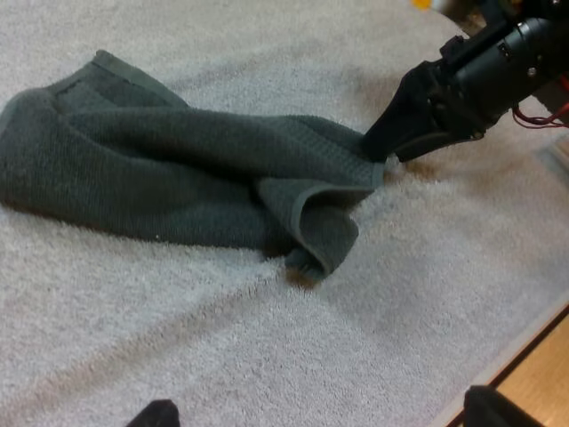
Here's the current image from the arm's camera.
Not the pixel distance, the real one: how far is the spot at pixel (x=63, y=69) from the spot at pixel (x=363, y=81) (metres)? A rough figure will do.
Answer:
Approximately 0.25 metres.
What is the depth value of the spot at pixel (x=483, y=300) (metres)? A rough figure will do.
Answer:
Looks like 0.41 metres.
Is the camera more than 0.2 metres away from the spot at pixel (x=224, y=189)? Reply YES or NO.
Answer:
YES
